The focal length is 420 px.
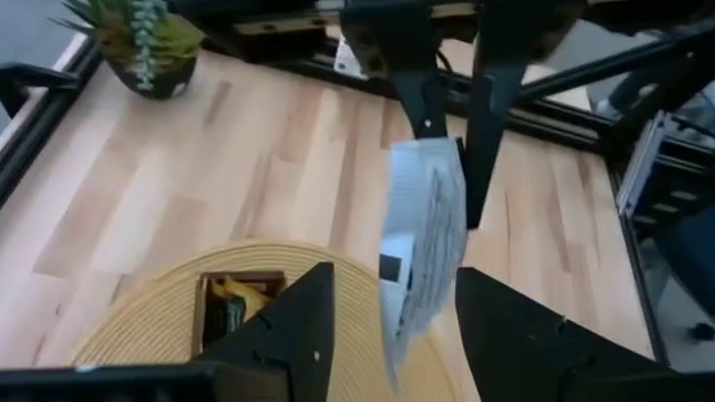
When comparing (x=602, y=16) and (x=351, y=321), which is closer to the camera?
(x=602, y=16)

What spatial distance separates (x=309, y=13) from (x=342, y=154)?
0.38 metres

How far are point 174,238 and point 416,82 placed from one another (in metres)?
0.36

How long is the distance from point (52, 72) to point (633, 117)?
2.437ft

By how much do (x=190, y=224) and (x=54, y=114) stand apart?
195 mm

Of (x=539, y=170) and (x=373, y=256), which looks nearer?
(x=373, y=256)

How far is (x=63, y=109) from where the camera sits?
1.529 feet

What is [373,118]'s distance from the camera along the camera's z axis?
0.58m

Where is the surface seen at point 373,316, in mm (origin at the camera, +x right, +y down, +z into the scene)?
(17, 120, 429)

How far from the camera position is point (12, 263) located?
37.8 cm

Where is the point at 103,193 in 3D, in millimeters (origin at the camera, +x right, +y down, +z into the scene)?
(-263, -8, 432)

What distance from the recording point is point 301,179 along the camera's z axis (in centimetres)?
49.8

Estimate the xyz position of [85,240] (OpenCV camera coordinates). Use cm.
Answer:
(-26.3, 3.9, 40.3)

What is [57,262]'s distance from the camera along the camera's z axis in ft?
1.27

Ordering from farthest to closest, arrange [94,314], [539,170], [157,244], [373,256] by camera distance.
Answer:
1. [539,170]
2. [373,256]
3. [157,244]
4. [94,314]

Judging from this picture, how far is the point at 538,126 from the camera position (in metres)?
0.63

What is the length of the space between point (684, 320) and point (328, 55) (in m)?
1.72

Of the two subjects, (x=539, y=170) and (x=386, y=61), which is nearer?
(x=386, y=61)

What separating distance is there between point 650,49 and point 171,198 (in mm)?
584

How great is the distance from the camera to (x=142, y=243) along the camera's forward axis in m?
0.41

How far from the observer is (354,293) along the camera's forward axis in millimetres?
436

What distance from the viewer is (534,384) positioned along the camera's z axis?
0.07 metres

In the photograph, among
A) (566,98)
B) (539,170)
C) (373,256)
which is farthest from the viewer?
(566,98)
